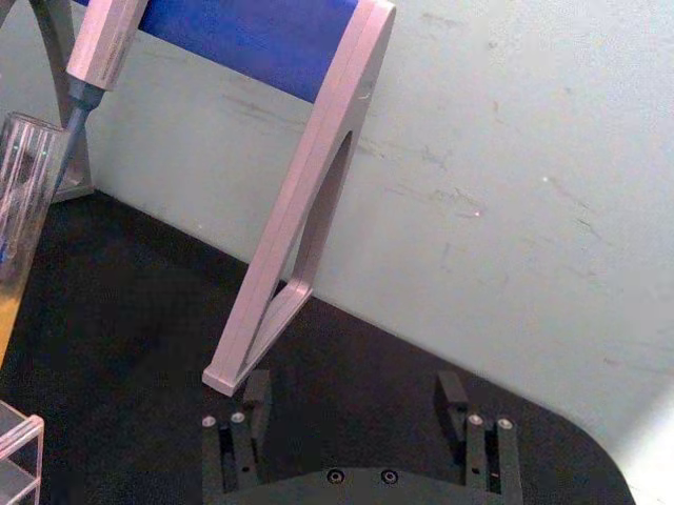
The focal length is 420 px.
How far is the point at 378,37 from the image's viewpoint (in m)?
0.246

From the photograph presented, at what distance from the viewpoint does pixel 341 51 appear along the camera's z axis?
249mm

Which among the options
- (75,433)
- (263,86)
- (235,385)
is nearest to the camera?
(75,433)

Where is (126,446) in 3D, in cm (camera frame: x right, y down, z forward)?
(-12.2, 11.4, 24.1)

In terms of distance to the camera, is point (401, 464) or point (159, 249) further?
point (159, 249)

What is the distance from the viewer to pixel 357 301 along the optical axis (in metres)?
0.444

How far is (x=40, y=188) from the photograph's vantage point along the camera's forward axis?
0.469 ft

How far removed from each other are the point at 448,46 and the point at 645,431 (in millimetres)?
413

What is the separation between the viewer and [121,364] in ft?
0.948

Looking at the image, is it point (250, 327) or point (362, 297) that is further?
point (362, 297)

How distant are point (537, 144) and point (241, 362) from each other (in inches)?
11.75

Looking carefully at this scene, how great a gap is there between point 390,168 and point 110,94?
317 mm

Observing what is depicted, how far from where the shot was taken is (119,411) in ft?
0.847

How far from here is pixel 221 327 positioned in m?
0.356

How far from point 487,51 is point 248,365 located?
1.038ft

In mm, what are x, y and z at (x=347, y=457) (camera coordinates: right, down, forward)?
(9, 142, 286)

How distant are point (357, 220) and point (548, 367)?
24.1 cm

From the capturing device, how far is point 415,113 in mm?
367

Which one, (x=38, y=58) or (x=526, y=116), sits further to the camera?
(x=38, y=58)

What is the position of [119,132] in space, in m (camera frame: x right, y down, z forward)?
(-0.240, -0.135, 0.460)

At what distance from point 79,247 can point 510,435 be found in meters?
0.396

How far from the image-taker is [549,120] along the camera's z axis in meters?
0.343

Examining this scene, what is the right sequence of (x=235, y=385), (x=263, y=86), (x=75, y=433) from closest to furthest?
(x=75, y=433) → (x=235, y=385) → (x=263, y=86)
